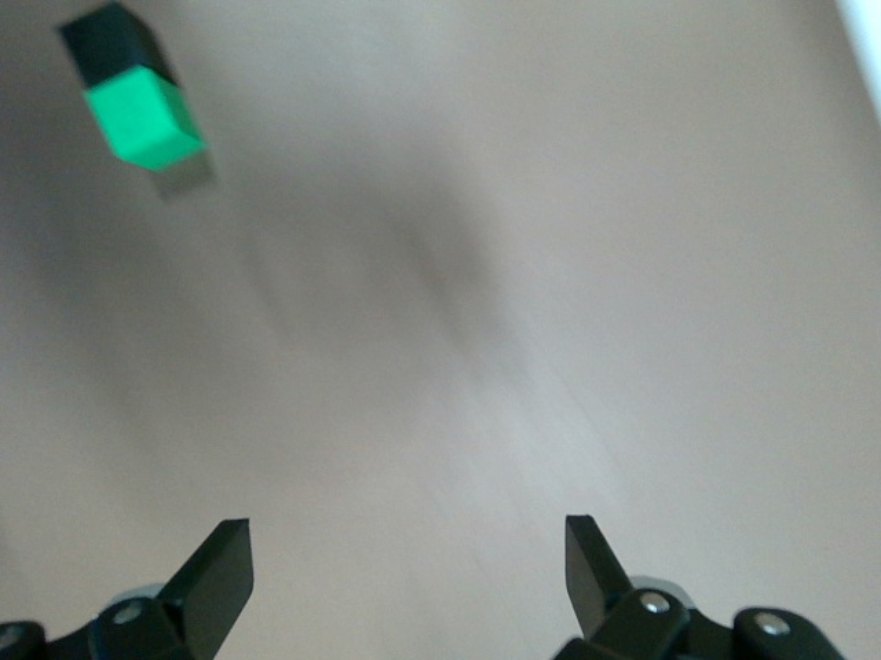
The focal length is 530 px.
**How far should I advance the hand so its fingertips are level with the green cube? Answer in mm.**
128 millimeters

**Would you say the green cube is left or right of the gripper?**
Left

